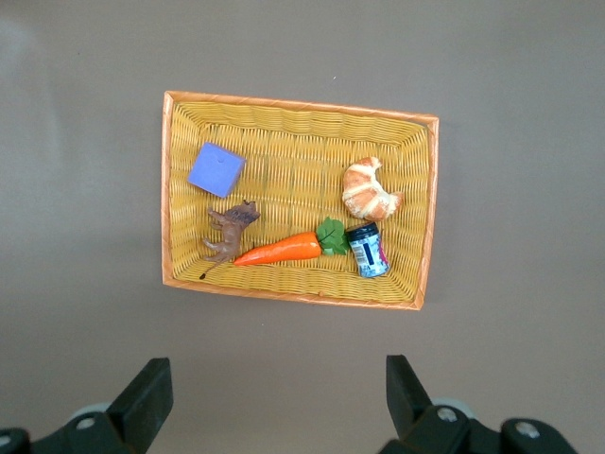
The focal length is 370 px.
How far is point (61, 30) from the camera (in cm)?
57.3
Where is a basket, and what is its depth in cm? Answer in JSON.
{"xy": [299, 147], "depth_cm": 58.1}
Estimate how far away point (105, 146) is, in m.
0.590
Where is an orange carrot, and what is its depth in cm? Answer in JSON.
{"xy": [301, 246], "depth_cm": 56.5}
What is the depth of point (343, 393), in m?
0.625
